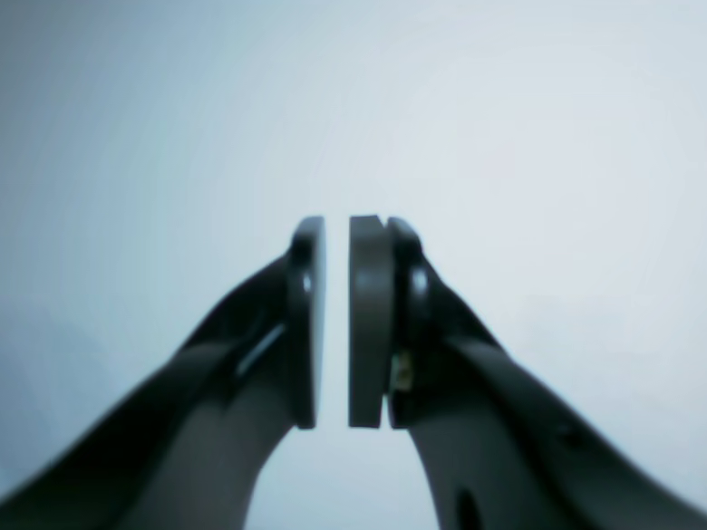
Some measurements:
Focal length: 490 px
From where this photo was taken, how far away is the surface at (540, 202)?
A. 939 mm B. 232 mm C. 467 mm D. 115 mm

C.

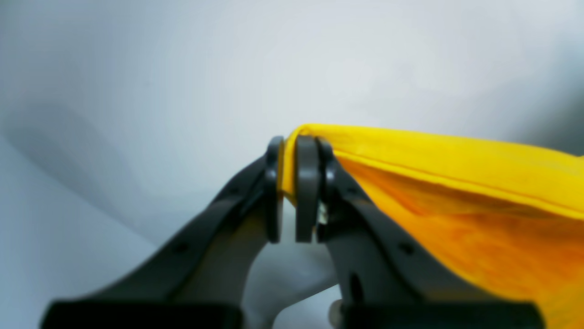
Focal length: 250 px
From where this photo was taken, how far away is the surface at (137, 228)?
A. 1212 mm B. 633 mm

B.

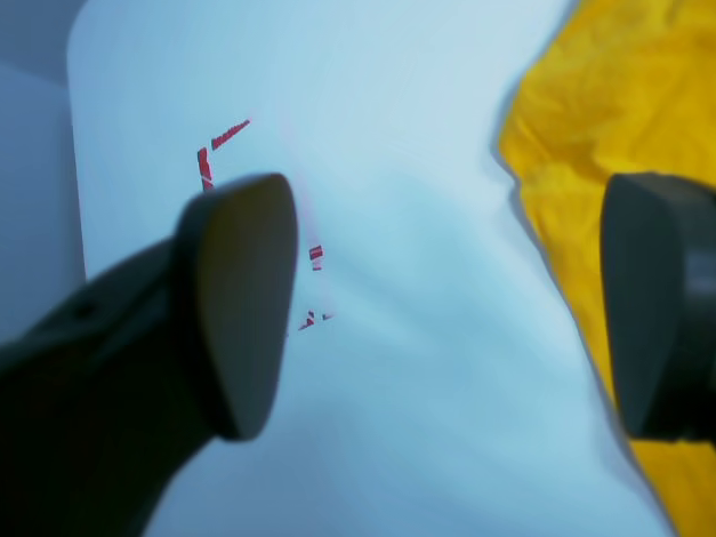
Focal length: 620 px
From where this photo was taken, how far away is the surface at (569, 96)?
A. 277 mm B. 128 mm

A.

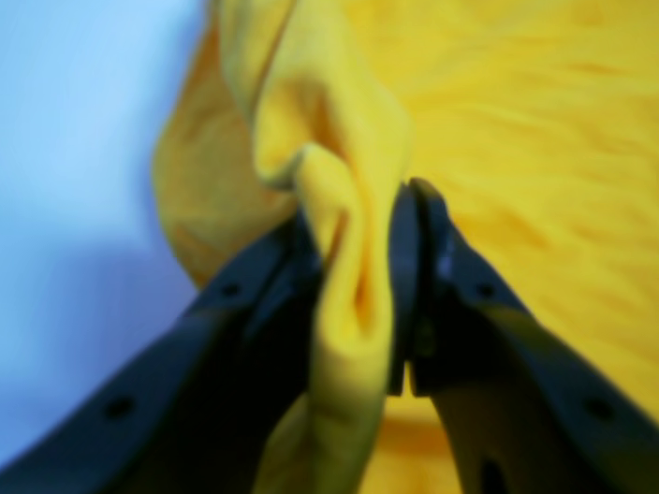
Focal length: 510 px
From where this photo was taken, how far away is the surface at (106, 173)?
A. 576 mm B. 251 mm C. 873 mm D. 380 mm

B.

